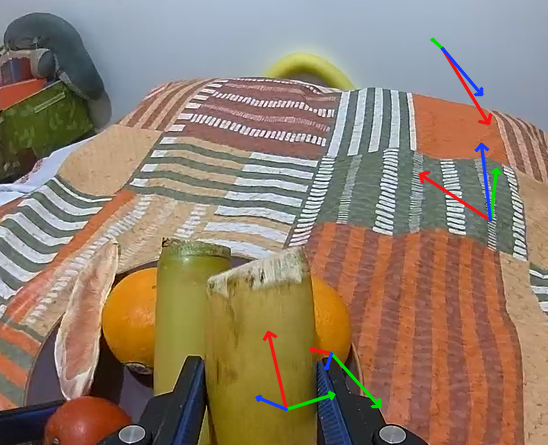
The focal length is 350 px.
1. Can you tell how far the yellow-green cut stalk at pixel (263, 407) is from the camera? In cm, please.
9.5
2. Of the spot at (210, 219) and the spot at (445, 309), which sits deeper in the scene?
spot at (210, 219)
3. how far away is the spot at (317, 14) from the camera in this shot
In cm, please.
103.1
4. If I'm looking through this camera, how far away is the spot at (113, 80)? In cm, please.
135.3
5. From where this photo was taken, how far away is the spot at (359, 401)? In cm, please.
8.8
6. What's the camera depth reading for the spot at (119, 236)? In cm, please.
30.0
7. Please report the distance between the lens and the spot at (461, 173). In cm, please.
31.8
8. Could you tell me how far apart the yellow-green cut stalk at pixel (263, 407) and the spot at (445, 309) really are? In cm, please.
17.0
